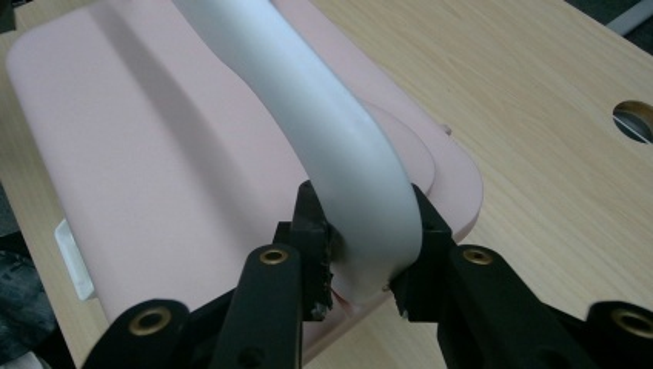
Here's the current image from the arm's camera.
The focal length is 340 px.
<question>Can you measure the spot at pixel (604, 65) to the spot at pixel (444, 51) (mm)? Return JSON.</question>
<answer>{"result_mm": 167}</answer>
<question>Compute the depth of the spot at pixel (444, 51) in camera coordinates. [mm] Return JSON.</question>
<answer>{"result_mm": 359}</answer>
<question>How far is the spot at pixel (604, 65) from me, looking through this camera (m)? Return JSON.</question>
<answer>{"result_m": 0.349}</answer>
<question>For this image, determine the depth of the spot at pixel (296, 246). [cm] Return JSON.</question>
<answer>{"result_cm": 7.9}</answer>
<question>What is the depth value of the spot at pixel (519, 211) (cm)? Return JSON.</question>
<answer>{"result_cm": 28.5}</answer>
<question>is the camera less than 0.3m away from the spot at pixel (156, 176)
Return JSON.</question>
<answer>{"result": true}</answer>
